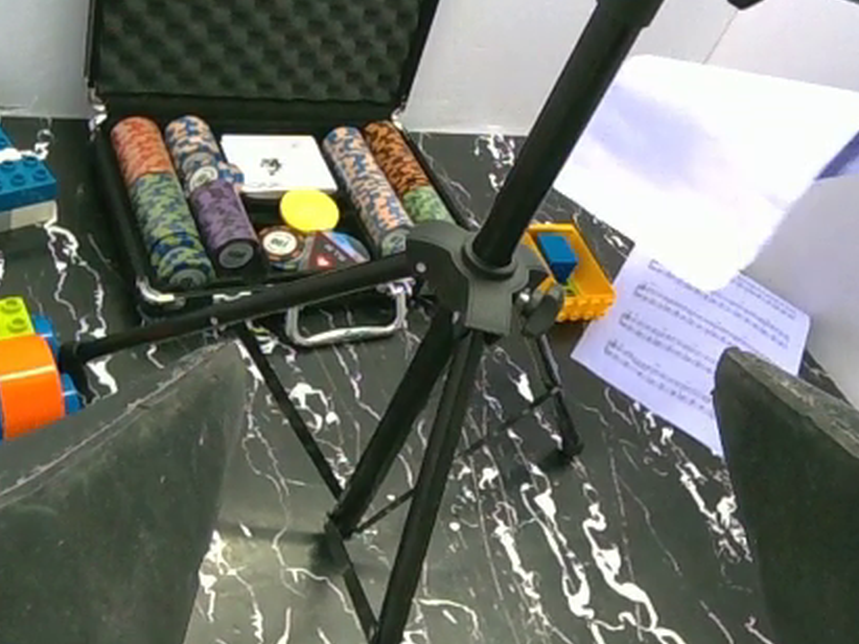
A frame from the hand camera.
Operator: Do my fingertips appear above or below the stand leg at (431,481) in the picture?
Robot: above
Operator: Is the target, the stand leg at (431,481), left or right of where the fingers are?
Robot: left
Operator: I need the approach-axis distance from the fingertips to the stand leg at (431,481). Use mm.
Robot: approx. 77 mm
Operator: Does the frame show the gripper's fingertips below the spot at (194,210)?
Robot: yes
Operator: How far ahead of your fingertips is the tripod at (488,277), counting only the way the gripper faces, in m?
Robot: approx. 0.146 m
